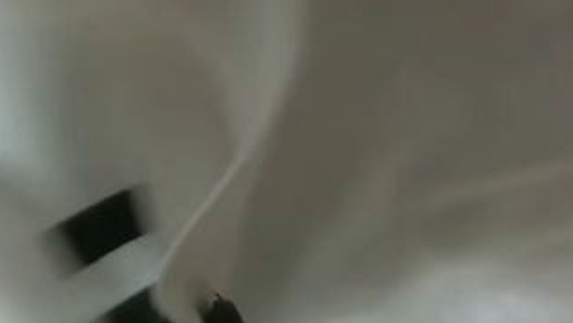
How far is the surface at 162,106 from where the picture was taken?
[a] 18.4 centimetres
[b] 10.1 centimetres
b

So how far is the surface at 162,106 from the surface at 372,209?
[a] 2.1 centimetres
[b] 4.3 centimetres
b

How far does the surface at 338,49 lie from the point of view of this shot?
[a] 20.4 centimetres
[b] 5.3 centimetres
[c] 10.4 centimetres
c

